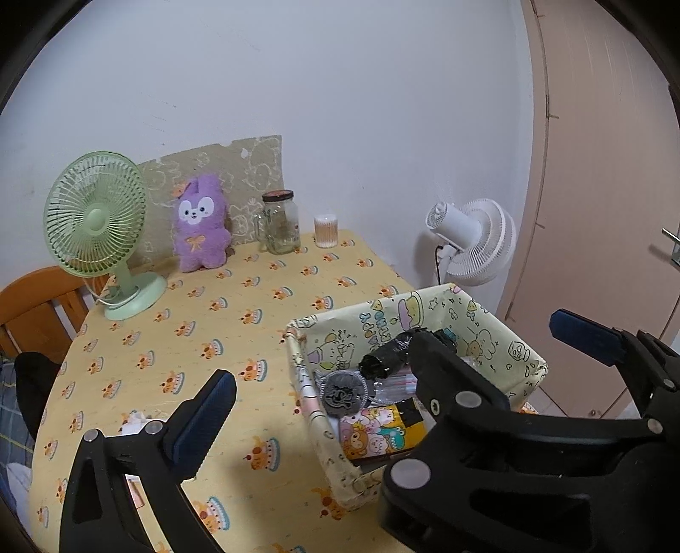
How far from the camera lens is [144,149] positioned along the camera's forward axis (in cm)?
42.6

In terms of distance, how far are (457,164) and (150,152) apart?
94.1 centimetres

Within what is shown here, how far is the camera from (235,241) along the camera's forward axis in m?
0.657

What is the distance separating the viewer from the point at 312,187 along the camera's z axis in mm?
661

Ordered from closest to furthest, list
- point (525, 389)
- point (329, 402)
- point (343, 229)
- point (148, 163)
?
1. point (525, 389)
2. point (329, 402)
3. point (148, 163)
4. point (343, 229)

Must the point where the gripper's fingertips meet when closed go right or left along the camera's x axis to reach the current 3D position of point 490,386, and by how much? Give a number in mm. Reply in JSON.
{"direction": "right", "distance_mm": 43}

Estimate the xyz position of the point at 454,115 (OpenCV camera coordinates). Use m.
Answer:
(0.371, -0.607, 0.662)

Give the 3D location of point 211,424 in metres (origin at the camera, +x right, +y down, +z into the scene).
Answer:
(-0.050, 0.048, 0.082)

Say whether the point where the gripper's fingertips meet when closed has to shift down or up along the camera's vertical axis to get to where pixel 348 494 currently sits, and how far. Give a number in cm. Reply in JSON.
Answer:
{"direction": "down", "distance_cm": 7.4}

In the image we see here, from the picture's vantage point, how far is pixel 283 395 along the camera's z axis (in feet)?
0.919

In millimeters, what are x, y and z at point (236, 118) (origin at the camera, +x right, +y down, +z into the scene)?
(-259, -436, 489)

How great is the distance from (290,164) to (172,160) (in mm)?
311

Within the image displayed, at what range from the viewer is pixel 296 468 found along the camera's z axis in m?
0.207

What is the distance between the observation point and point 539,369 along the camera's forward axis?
17.8cm

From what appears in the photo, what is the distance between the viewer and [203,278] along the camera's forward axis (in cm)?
51.0

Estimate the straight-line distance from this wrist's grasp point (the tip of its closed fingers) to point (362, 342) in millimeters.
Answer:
139

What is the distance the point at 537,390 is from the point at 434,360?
143.2 cm

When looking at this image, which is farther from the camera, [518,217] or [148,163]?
[518,217]

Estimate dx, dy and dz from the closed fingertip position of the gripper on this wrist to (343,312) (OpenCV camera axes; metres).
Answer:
(0.000, -0.021, 0.115)

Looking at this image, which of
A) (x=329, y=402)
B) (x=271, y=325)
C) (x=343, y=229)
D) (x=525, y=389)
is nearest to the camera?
(x=525, y=389)

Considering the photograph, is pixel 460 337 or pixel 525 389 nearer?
pixel 525 389

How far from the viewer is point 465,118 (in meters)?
0.677

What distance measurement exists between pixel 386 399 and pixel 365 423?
3.4 cm

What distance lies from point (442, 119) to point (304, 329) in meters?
0.823

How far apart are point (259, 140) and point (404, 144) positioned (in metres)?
0.420

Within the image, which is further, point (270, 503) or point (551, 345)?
point (551, 345)

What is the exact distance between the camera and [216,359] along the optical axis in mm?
323
